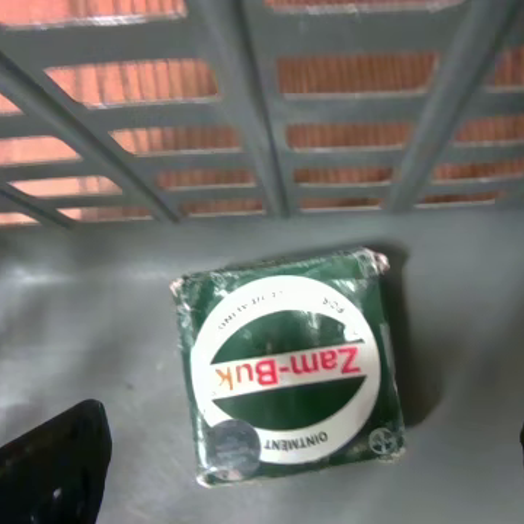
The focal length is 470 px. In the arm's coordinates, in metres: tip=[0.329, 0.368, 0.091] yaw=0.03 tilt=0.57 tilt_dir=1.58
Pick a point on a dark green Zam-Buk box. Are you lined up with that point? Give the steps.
Dark green Zam-Buk box: pixel (284, 329)
Where the gripper would land: (305, 393)
Gap right in the picture ≈ -0.006 m
Gap up in the picture ≈ 0.019 m
Picture right, in the arm's axes = (cos(yaw), sin(yaw)) = (cos(0.03), sin(0.03)) = (1.000, 0.030)
Picture up, in the arm's axes = (-sin(yaw), cos(yaw)) = (-0.030, 1.000)
Move = gap right × picture right + gap up × picture up = -0.006 × (1.000, 0.030) + 0.019 × (-0.030, 1.000) = (-0.007, 0.019) m
Target = tip + move = (0.329, 0.368) + (-0.007, 0.019) = (0.322, 0.387) m
Length of the move = √((-0.007)² + 0.019²) = 0.02025 m
Lined up (within 0.02 m)? 0.02025 ≥ 0.02, so no
